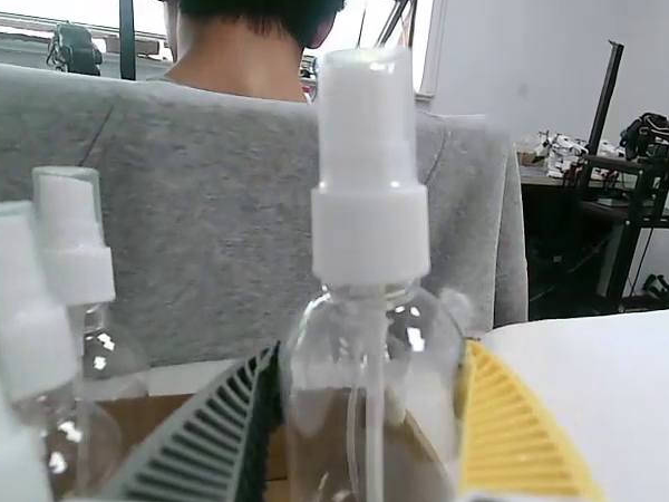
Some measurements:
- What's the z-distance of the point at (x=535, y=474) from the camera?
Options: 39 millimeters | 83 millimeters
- 83 millimeters
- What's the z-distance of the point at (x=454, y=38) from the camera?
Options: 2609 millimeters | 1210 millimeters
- 2609 millimeters
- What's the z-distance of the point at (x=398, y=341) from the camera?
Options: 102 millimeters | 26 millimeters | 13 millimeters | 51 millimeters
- 102 millimeters
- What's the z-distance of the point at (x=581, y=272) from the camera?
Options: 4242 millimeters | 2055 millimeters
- 2055 millimeters
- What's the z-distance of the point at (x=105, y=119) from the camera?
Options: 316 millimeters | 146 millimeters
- 316 millimeters
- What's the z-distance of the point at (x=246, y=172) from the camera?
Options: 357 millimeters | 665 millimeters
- 357 millimeters
